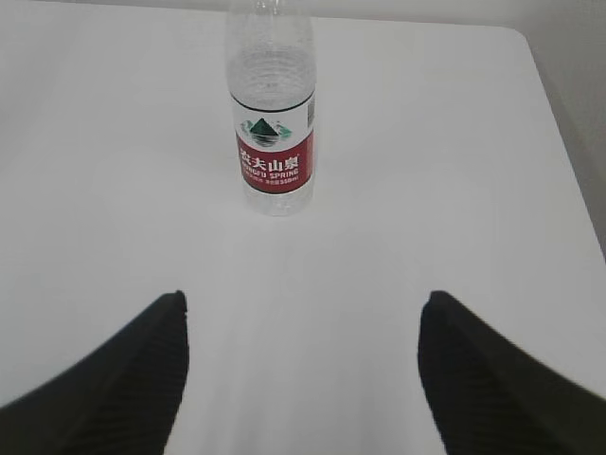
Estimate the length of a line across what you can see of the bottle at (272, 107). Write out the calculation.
Real span ~ 5.9 cm
Endpoints: (233, 107), (314, 107)
Span in pixels = 314 - 233 = 81 px
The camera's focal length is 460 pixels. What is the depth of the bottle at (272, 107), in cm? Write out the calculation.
Depth = focal length * real span / span in pixels = 460 * 5.9 / 81 = 33.5 cm
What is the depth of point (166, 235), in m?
0.40
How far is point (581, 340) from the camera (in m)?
0.35
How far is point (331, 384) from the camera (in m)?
0.33
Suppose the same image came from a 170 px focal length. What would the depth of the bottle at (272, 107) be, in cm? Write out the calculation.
Depth = focal length * real span / span in pixels = 170 * 5.9 / 81 = 12.4 cm
